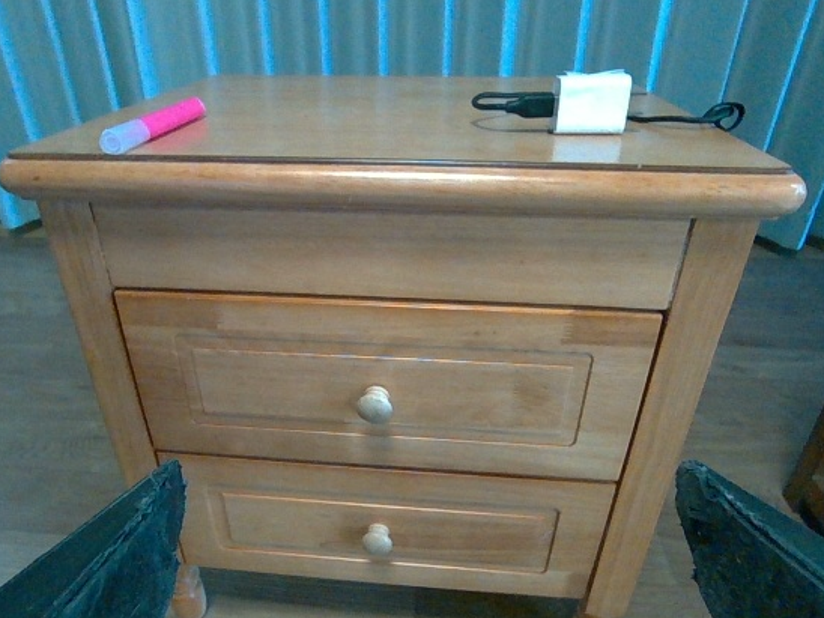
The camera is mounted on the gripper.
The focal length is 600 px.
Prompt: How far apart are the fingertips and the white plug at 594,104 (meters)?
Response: 0.367 meters

